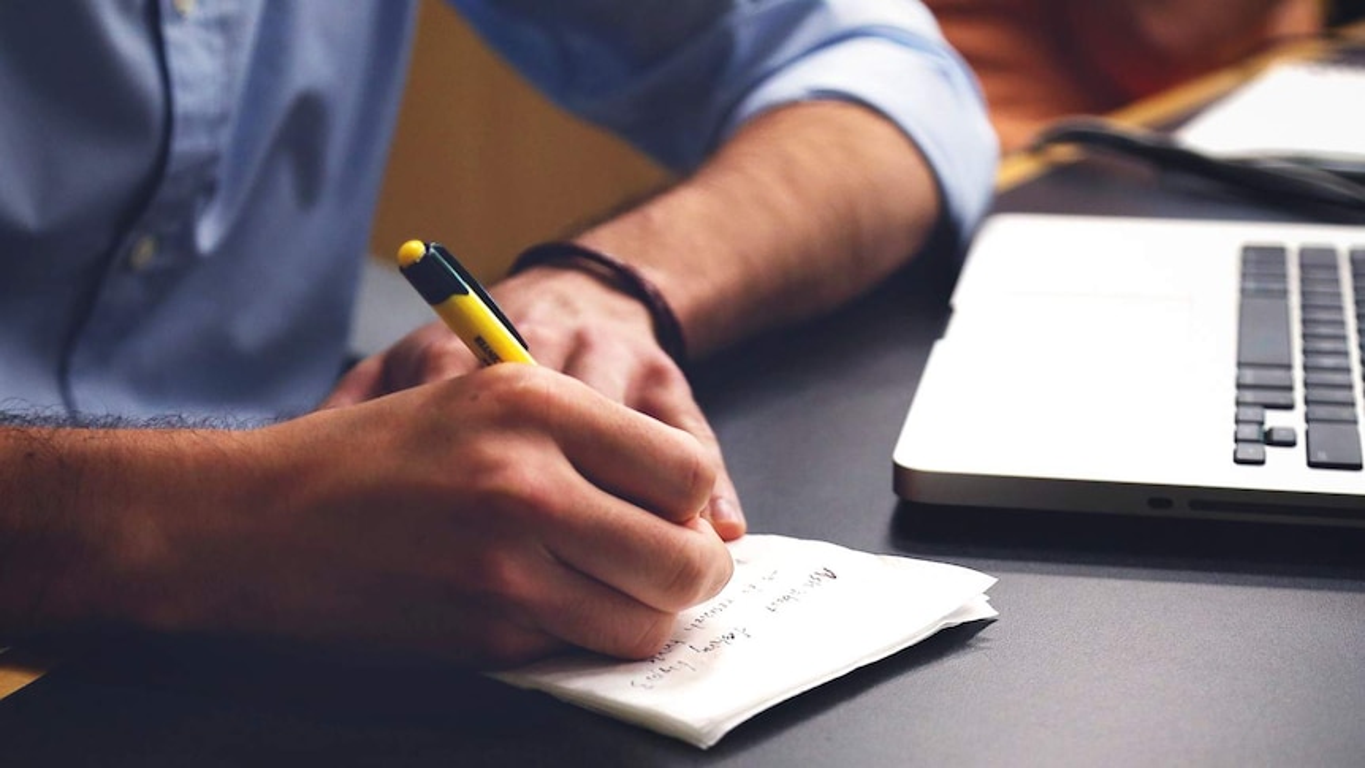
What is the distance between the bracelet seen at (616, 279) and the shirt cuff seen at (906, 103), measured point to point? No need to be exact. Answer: 0.20 metres
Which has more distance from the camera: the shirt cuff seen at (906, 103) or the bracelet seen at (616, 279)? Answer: the shirt cuff
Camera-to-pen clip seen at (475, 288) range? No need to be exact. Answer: 0.65 metres
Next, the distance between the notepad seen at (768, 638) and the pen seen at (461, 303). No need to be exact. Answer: 0.13 metres
